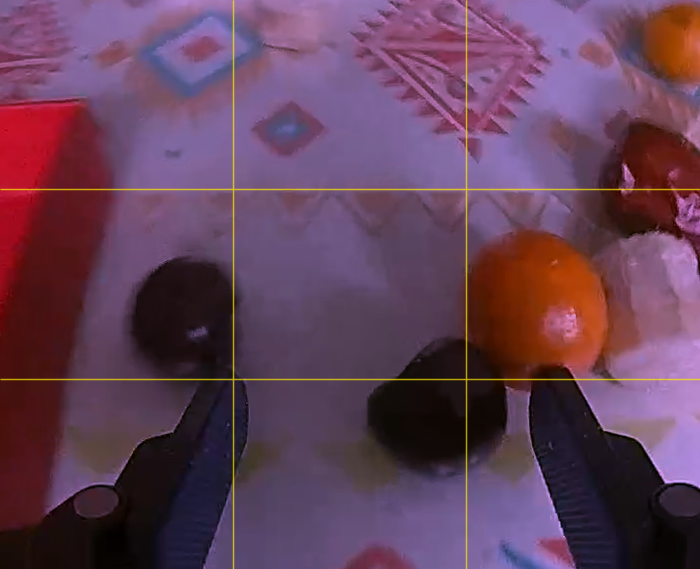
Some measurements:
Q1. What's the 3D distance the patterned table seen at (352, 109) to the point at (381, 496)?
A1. About 11.6 centimetres.

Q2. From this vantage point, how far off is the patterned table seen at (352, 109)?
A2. About 18.3 centimetres.

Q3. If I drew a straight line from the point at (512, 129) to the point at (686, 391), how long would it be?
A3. About 9.4 centimetres.

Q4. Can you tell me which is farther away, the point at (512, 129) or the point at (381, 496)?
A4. The point at (512, 129).

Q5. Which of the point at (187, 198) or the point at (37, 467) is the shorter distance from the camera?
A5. The point at (37, 467).

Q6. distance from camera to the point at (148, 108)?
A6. About 18.5 centimetres.

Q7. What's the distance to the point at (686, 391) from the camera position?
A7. About 13.1 centimetres.

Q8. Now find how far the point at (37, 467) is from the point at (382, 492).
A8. About 7.3 centimetres.

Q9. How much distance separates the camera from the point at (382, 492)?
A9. About 12.2 centimetres.

